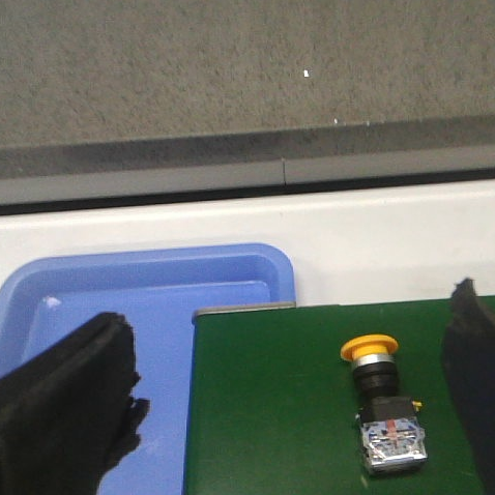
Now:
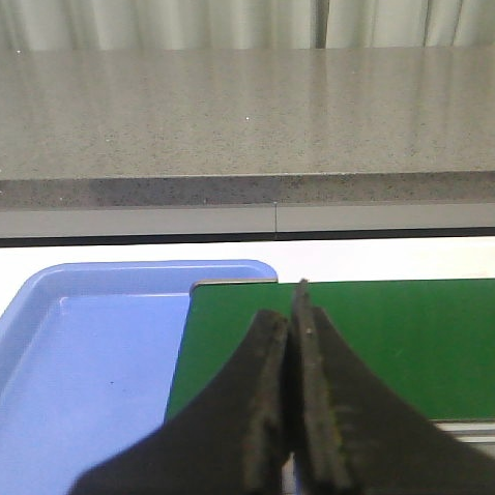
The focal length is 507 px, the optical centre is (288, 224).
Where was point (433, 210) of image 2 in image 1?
[476, 153]
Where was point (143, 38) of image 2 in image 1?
out of view
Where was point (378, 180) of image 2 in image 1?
[411, 128]
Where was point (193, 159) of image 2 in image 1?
[175, 106]
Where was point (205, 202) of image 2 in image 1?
[197, 162]
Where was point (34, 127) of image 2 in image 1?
out of view
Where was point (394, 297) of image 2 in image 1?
[437, 326]
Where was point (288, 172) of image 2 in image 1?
[297, 124]
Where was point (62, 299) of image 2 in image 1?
[47, 299]
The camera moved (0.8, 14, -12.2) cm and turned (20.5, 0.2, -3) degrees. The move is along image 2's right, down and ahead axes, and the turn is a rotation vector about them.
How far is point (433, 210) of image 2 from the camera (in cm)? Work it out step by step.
Same point in image 1: (476, 153)
Lens distortion: small
Without the rotation = (476, 153) rotated by (-20.5, -0.2, 3) degrees = (476, 347)
Disparity in y = 347 - 210 = 137 px
Pixels from centre = 347 - 224 = 123 px
Depth = (focal length * move down - pixels from centre * move ahead) / disparity = (507 * 14 - 123 * (-12.2)) / 137 = (7098 - (-1500.6)) / 137 = 8598.6 / 137 = 62.8 cm
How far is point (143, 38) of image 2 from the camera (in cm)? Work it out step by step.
Same point in image 1: out of view, so can't triangulate
Depth by eye ~ 118.2 cm
